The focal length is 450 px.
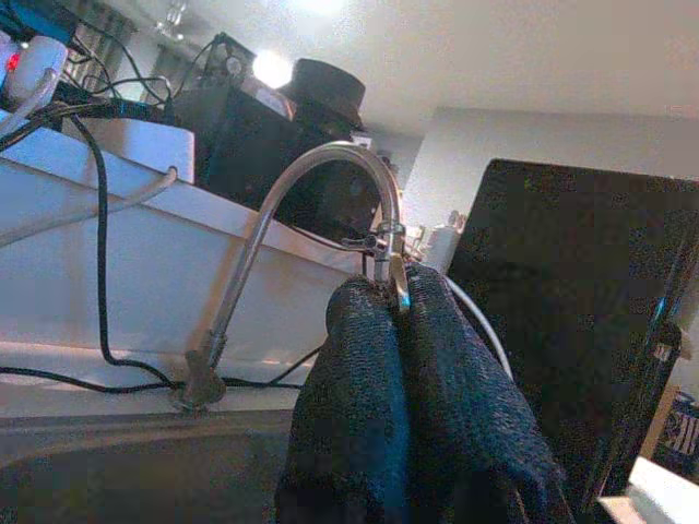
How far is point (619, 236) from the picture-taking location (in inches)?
20.69

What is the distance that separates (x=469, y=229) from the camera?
665mm

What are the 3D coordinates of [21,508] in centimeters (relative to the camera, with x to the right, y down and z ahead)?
(-25.6, 19.0, 34.2)

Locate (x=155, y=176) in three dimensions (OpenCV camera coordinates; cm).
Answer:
(-18.8, -8.4, 42.1)

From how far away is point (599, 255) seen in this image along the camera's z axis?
535mm

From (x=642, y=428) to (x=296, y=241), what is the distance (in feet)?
1.70

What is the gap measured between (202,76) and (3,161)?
1.248 ft

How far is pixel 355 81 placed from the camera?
74.7 centimetres

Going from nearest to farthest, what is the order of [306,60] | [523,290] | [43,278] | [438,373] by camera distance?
[438,373] → [43,278] → [523,290] → [306,60]

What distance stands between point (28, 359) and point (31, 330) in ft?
0.09

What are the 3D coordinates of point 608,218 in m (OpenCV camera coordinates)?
(0.316, -0.055, 0.538)

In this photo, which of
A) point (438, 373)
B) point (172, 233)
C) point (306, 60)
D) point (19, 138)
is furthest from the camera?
point (306, 60)

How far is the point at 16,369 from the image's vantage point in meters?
0.41

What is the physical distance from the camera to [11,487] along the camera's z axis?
0.33 metres

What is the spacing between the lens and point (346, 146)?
1.393 feet

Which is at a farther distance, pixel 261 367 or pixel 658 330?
pixel 261 367

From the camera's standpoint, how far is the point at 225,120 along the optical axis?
0.58m

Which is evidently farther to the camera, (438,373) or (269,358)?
(269,358)

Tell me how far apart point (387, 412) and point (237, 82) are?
625 millimetres

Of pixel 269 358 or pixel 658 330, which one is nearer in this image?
pixel 658 330

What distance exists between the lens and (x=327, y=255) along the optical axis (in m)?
0.63

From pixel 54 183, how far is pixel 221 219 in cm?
16.0

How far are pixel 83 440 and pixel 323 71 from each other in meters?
0.60
